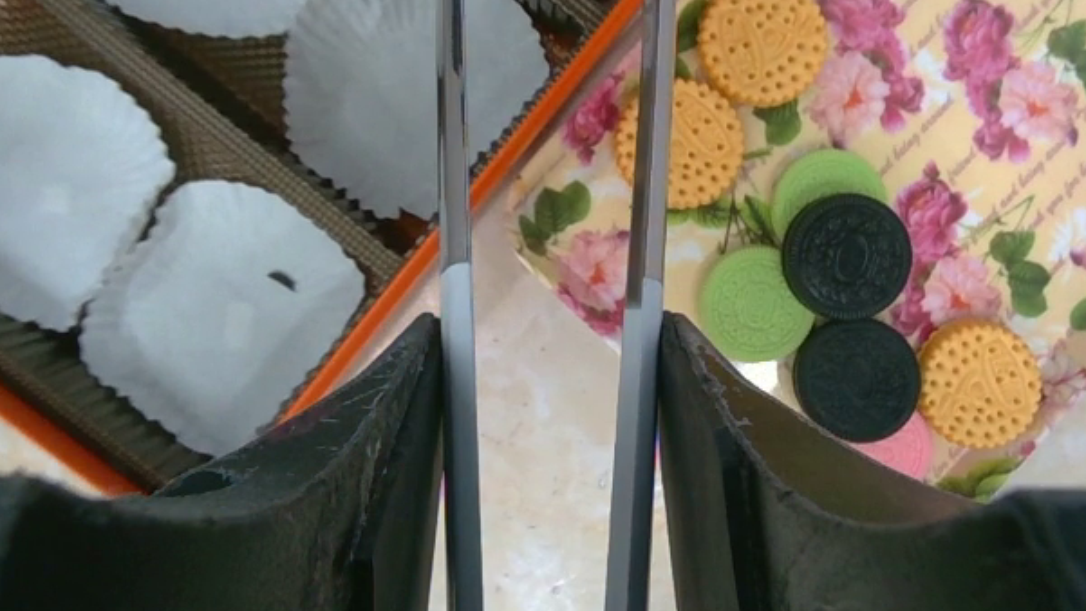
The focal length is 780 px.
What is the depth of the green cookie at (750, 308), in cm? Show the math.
Actual span ≈ 4.2 cm
Edges: (723, 259), (777, 356)
Apparent span = sqrt((777 - 723)^2 + (356 - 259)^2) = 111 px
Distance from the camera = focal length * actual span / apparent span = 780 * 4.2 / 111 = 29.5 cm
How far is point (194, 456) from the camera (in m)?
0.270
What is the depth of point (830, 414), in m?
0.285
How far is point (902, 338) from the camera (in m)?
0.287
